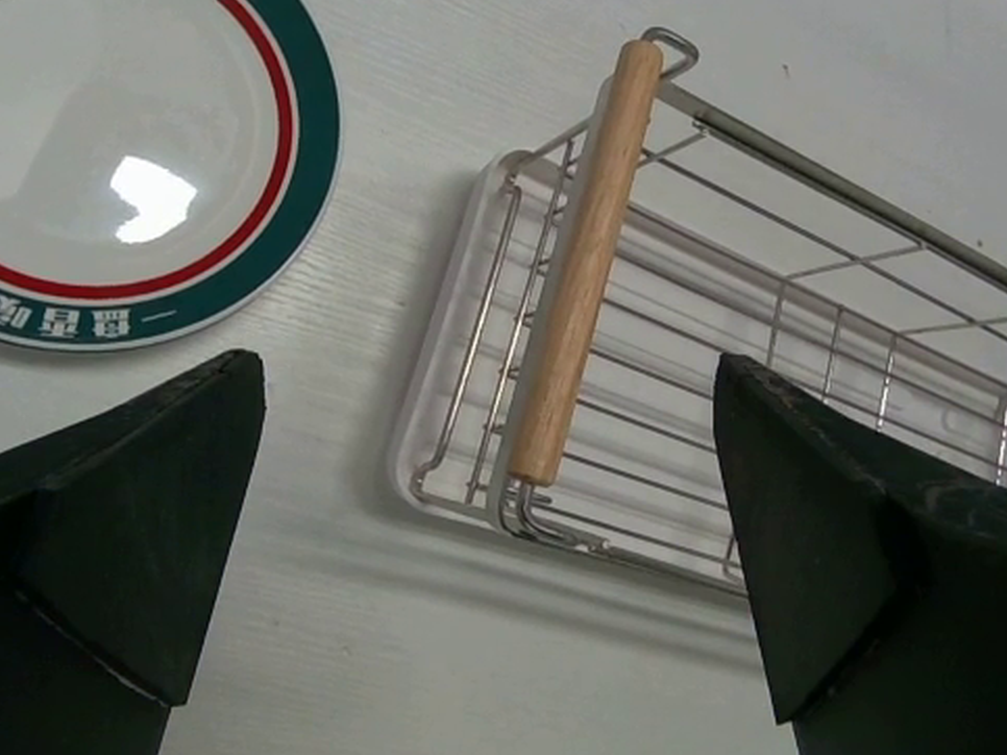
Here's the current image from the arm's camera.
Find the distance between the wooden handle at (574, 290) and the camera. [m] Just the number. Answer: 0.241
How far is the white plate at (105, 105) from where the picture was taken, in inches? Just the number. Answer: 13.7
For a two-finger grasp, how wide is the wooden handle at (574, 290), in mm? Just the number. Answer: 16
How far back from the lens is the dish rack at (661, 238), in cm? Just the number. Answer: 46.6
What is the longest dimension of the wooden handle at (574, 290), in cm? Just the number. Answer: 14.3
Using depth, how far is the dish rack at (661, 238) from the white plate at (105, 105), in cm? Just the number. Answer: 28.9
